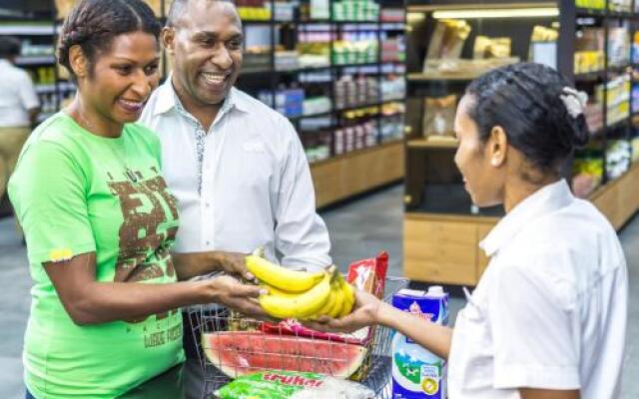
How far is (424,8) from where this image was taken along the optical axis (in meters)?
6.32

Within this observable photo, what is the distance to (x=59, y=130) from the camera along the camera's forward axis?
1934mm

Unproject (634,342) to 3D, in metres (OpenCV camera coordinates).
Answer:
(1.83, 0.83, 5.39)

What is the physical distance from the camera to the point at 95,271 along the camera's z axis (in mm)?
1905

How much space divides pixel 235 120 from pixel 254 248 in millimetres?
361

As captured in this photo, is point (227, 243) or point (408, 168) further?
point (408, 168)

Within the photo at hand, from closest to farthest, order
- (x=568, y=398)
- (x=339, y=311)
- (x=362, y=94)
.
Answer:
(x=568, y=398) → (x=339, y=311) → (x=362, y=94)

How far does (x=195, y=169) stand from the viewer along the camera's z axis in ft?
8.25

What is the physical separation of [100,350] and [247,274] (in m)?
0.38

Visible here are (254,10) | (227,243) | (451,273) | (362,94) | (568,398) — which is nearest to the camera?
(568,398)

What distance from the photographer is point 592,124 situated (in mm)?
7516

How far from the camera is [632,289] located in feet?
21.9

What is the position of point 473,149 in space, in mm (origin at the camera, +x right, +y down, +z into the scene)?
(264, -86, 1586)

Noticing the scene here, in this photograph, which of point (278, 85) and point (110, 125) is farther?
point (278, 85)

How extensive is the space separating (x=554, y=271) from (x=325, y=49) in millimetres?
8721

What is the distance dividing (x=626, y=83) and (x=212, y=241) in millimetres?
7136

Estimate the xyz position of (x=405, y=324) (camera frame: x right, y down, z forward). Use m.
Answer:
(0.17, 0.24, 1.81)

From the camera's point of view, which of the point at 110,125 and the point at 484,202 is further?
the point at 110,125

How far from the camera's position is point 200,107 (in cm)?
257

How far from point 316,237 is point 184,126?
480 mm

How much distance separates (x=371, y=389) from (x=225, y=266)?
505 millimetres

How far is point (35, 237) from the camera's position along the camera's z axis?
185cm

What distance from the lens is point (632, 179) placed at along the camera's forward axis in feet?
29.7
